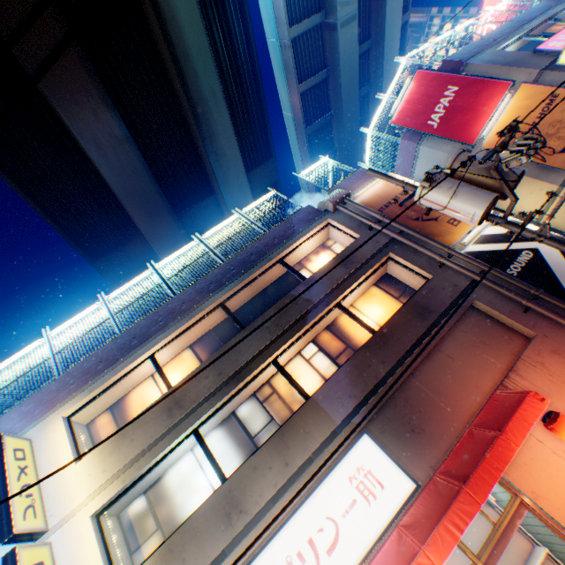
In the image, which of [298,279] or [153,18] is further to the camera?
[153,18]

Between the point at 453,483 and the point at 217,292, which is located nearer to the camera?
the point at 453,483

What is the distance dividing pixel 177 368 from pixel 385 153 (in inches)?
1307

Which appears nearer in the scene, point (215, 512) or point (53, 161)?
point (215, 512)

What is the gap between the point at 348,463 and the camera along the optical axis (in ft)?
21.9

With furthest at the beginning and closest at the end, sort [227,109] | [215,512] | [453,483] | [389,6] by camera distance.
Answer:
[389,6] → [227,109] → [215,512] → [453,483]

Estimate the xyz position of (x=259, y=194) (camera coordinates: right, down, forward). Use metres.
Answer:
(-2.20, -8.60, 27.66)

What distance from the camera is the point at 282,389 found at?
8.77 meters

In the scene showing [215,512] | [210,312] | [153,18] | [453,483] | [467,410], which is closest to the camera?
[453,483]

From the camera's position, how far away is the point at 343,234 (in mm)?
11648

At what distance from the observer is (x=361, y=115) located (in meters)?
29.1

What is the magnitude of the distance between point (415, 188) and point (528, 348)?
5.25m

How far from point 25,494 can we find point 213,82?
21156mm

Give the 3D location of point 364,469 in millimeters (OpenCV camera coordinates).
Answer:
(1900, 4345, 6574)

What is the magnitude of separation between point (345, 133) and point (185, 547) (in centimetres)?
2977

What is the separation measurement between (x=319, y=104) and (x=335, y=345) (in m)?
23.8

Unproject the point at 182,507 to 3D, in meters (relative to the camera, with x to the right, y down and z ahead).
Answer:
(-2.60, 5.83, 7.34)

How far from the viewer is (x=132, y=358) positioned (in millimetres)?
9094

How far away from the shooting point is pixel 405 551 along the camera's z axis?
16.7ft

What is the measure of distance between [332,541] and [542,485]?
14.6 feet

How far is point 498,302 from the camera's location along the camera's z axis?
329 inches

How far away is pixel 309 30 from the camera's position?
821 inches

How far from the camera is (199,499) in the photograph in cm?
738
